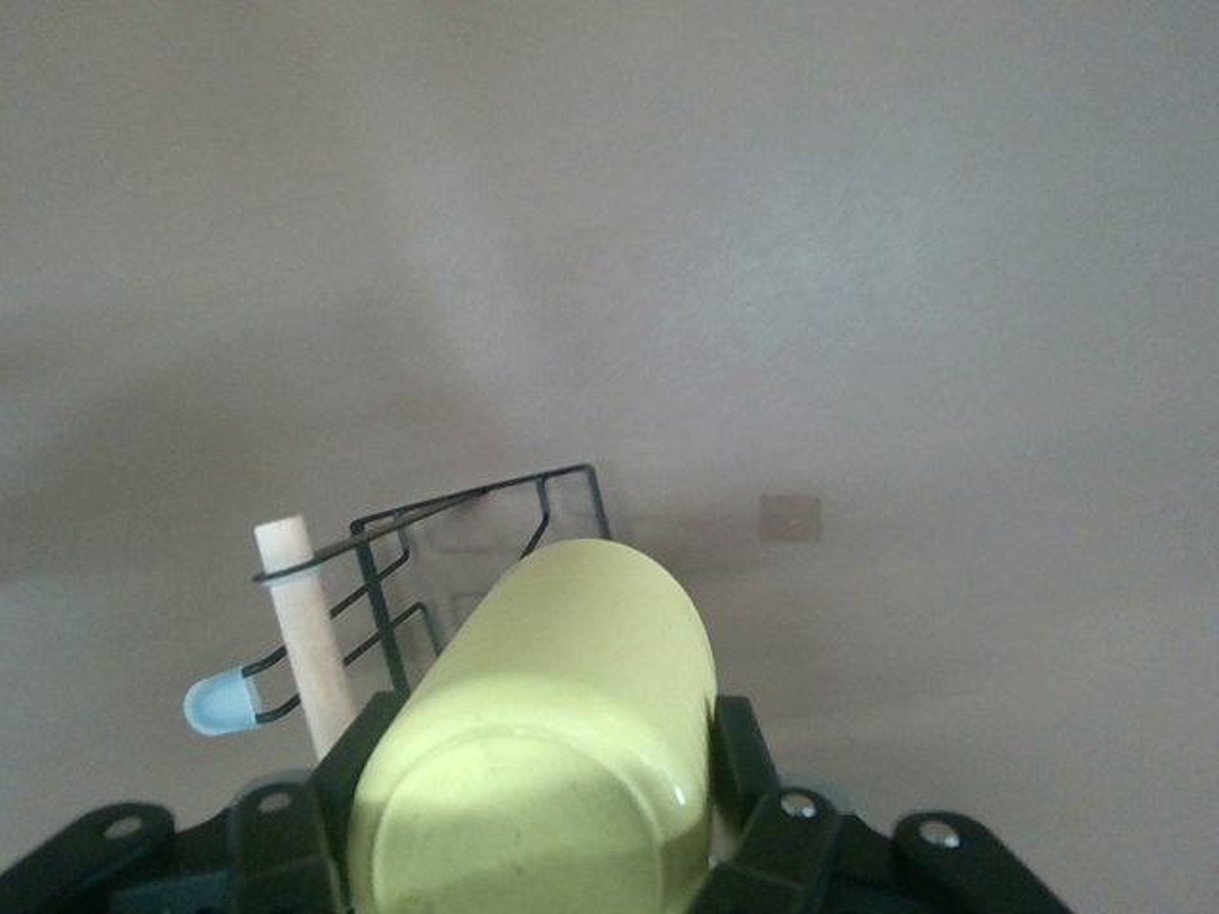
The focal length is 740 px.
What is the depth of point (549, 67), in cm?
35.8
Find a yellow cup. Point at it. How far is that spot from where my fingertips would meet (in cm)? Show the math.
Where the fingertips would meet: pixel (565, 728), depth: about 16.4 cm
Yellow cup: pixel (536, 781), depth: about 11.8 cm
Forward = object depth - fingertip depth = 11.8 - 16.4 = -4.6 cm
Right of the fingertips: about -0.2 cm
Down from the fingertips: about -0.8 cm
Total distance = sqrt(forward^2 + right^2 + down^2) = sqrt((-4.6)^2 + (-0.2)^2 + (-0.8)^2) = 4.7 cm
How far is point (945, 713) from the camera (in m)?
0.360
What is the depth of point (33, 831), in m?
0.441
